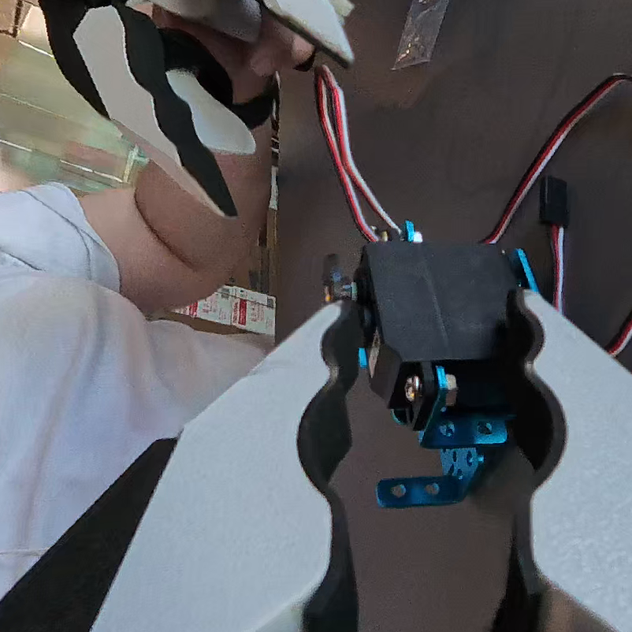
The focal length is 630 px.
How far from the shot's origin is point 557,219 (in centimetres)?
16.7

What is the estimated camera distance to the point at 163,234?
51.3 cm

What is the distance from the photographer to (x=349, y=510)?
248 millimetres

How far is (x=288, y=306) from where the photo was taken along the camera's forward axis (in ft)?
1.272

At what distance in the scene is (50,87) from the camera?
438.0 cm

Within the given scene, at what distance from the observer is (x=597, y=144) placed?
167 millimetres

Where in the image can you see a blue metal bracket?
(445, 459)

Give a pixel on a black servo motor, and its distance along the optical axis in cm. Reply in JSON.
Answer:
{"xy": [437, 308], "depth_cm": 14.3}

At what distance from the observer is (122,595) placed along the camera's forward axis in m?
0.074

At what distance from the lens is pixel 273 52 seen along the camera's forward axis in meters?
0.308

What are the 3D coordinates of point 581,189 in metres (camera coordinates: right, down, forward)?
(0.075, -0.035, 0.168)

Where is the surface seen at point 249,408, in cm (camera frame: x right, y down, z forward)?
(-0.9, 1.5, 10.2)
